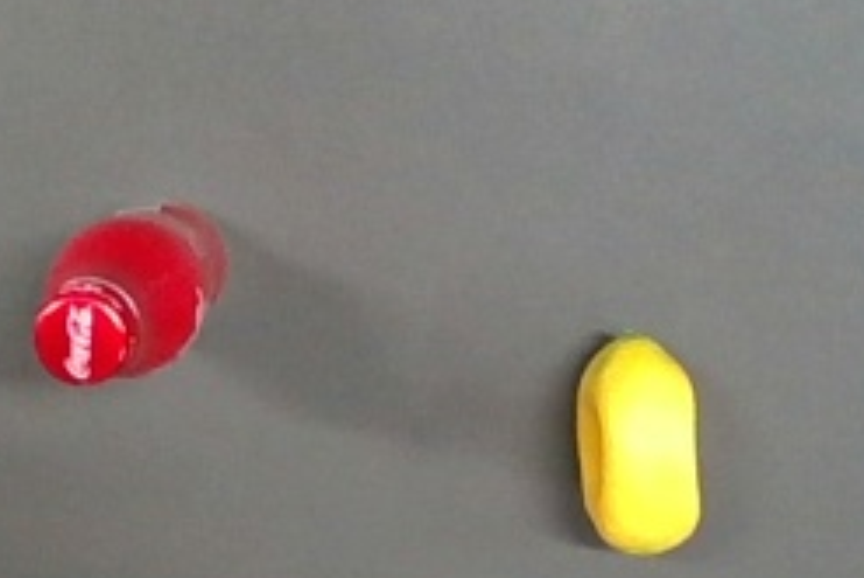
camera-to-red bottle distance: 38 centimeters.
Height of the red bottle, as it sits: 18 centimeters.
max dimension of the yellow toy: 8 centimeters.
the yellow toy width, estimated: 4 centimeters.
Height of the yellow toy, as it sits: 5 centimeters.
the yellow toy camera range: 51 centimeters.
